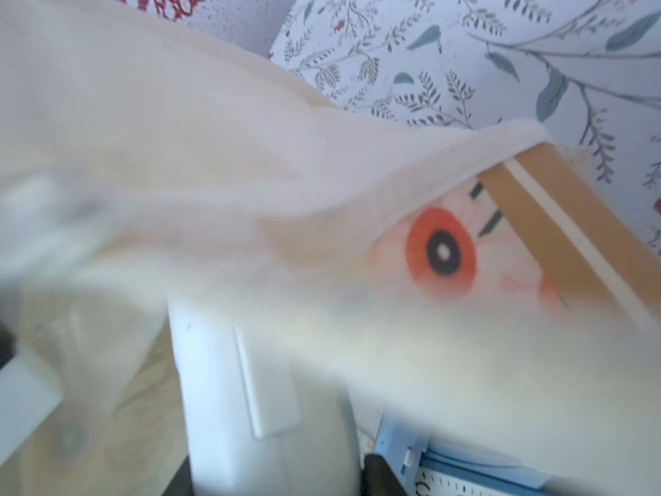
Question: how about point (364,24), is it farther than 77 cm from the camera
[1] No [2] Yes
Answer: 1

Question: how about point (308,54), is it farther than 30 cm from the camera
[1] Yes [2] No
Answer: 1

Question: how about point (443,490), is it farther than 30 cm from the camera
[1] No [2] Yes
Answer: 1

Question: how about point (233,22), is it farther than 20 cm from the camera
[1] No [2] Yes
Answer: 2

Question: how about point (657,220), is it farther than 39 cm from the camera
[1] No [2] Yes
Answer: 1

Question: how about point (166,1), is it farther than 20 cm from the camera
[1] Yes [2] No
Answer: 1

